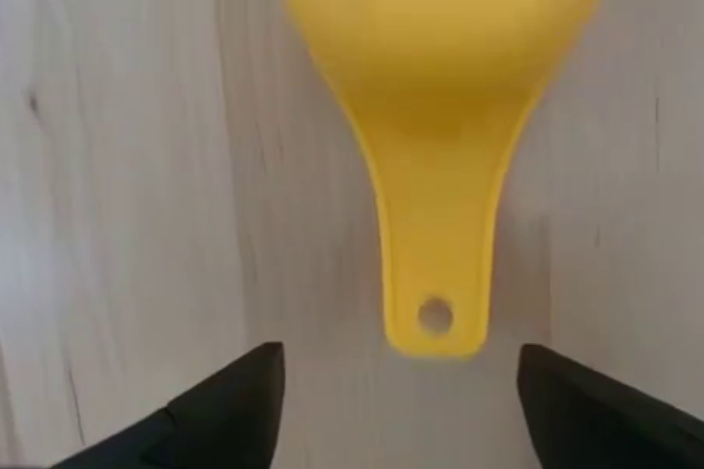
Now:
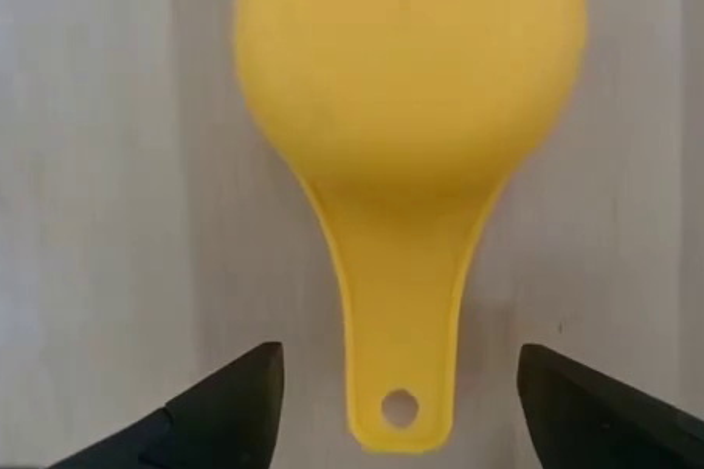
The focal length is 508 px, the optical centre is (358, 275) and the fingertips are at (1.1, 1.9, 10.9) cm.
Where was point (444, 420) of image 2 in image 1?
[479, 328]
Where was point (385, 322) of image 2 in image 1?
[423, 233]
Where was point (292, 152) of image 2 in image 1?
[326, 55]
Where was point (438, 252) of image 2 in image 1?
[473, 162]
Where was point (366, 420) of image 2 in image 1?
[403, 327]
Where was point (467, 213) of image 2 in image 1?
[503, 119]
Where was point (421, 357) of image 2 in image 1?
[456, 265]
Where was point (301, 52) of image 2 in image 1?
out of view
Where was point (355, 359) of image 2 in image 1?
[394, 271]
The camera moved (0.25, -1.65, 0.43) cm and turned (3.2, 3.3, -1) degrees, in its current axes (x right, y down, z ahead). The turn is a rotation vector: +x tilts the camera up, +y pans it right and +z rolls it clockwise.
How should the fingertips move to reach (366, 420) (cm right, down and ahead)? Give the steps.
Same point in image 1: (403, 327)
Lens distortion: small
With the camera's turn undone = (403, 327) rotated by (-3.2, -3.3, 1) degrees = (373, 356)
Shift in y = 356 − 420 = -64 px
Pixels from centre = 356 − 275 = 81 px
Depth = (focal length × move down − pixels from centre × move ahead) ÷ shift = (508 × (-1.65) − 81 × 0.43) ÷ (-64) = (-838.2 − 34.83) ÷ (-64) = -873.03 ÷ (-64) = 13.6 cm
Right of the camera = (x − centre x) × depth ÷ focal length = (366 − 358) × 13.6 ÷ 508 = 0.2 cm
Down from the camera = (y − centre y) × depth ÷ focal length = (420 − 275) × 13.6 ÷ 508 = 3.9 cm
From the fingertips = (right, down, depth) − fingertips = (0.2, 3.9, 13.6) − (1.1, 1.9, 10.9) = (-0.9, 2.0, 2.7) cm
Between the fingers? no
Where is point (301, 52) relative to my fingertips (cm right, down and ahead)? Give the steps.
Same point in image 1: out of view, so can't triangulate
Depth by eye ≈ 9.4 cm
Right of the camera = (x − centre x) × depth ÷ focal length = (301 − 358) × 9.4 ÷ 508 = -1.1 cm
Down from the camera = (y − centre y) × depth ÷ focal length = (52 − 275) × 9.4 ÷ 508 = -4.1 cm
From the fingertips = (right, down, depth) − fingertips = (-1.1, -4.1, 9.4) − (1.1, 1.9, 10.9) = (-2.2, -6.0, -1.5) cm
Between the fingers? no
